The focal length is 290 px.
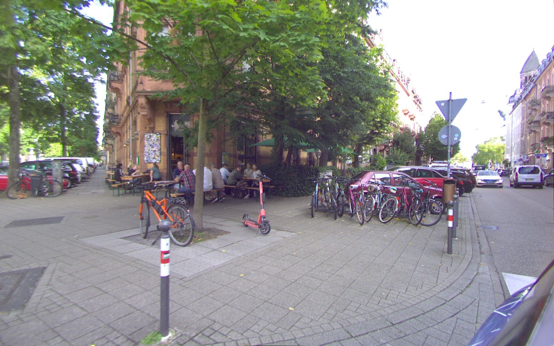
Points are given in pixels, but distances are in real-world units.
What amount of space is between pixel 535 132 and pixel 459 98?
58842 millimetres

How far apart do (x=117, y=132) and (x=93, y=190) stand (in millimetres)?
13945

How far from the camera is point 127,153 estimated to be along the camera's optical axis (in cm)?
2022

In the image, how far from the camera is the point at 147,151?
14.0m

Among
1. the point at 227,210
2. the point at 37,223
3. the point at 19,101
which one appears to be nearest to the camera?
the point at 37,223

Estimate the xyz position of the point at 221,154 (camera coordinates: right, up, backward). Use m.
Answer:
(-2.56, 0.74, -14.10)

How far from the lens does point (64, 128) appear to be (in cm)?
3488

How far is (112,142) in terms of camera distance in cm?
3512

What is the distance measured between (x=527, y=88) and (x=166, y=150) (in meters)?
72.6

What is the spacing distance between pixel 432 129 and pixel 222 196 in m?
62.6

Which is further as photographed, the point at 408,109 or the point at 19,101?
the point at 408,109

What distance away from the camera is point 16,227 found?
6115mm

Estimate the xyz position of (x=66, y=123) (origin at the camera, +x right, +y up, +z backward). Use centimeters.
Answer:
(-2105, 449, -2910)

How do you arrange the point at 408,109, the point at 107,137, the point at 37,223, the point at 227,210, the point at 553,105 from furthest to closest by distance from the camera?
the point at 408,109
the point at 553,105
the point at 107,137
the point at 227,210
the point at 37,223

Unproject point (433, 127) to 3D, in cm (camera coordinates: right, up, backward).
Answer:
(3451, 873, -6178)

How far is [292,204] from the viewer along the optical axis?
9.90 meters

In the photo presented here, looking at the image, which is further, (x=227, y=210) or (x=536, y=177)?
(x=536, y=177)

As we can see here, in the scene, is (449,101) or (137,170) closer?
(449,101)

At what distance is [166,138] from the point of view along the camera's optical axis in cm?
1399

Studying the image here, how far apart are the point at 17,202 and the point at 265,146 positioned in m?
11.4

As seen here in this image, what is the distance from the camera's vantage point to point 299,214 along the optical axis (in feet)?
26.2

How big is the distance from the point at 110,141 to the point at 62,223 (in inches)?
1281

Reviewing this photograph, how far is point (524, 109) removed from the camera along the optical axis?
6263 cm
